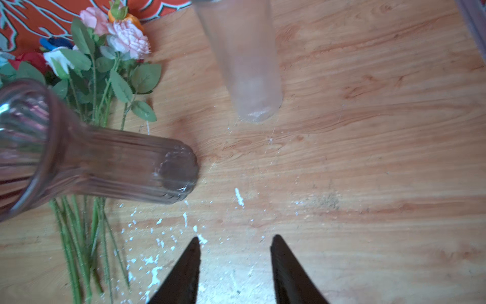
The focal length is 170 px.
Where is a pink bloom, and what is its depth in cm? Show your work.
Location: (93, 17)
Edge pixels: (89, 27), (103, 13)
Span in pixels = √((103 - 89)² + (27 - 13)²) = 20 px
Physical span ≈ 4.1 cm
Distance from the camera = focal length · physical span / span in pixels = 170 · 4.1 / 20 = 34.8 cm
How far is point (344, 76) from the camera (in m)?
0.281
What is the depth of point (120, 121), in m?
0.381
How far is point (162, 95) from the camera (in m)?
0.367
